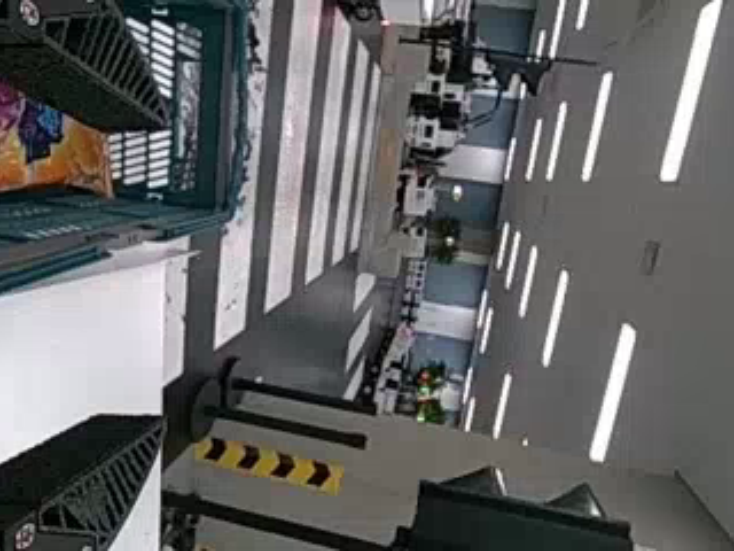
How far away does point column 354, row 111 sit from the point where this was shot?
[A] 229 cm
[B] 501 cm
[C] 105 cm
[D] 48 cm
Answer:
B
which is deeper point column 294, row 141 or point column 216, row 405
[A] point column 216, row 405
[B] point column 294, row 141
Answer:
B
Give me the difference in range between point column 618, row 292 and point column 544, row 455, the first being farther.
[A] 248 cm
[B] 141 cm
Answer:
B
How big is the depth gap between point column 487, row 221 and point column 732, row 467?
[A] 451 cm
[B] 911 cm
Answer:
B
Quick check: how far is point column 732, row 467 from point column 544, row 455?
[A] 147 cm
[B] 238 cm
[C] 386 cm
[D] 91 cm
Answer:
D
